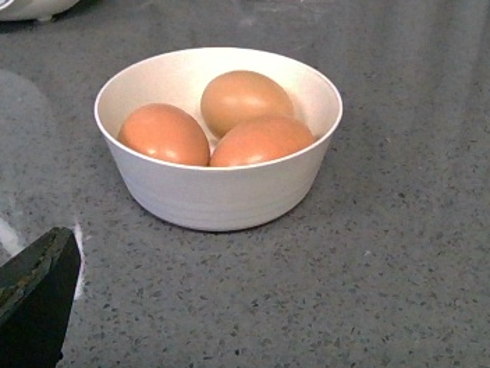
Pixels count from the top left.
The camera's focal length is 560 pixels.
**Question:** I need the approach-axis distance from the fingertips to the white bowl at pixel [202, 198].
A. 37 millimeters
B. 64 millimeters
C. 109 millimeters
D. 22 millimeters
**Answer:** C

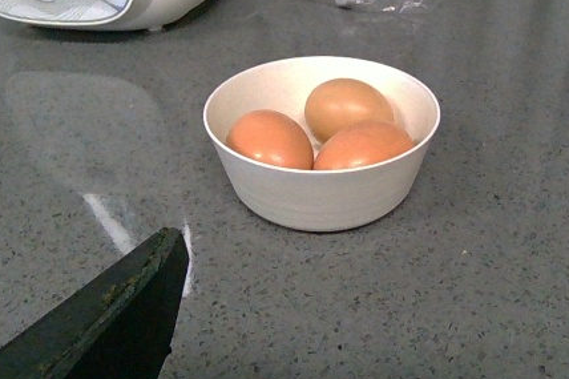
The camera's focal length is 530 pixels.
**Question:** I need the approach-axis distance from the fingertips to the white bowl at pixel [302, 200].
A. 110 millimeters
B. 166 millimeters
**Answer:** A

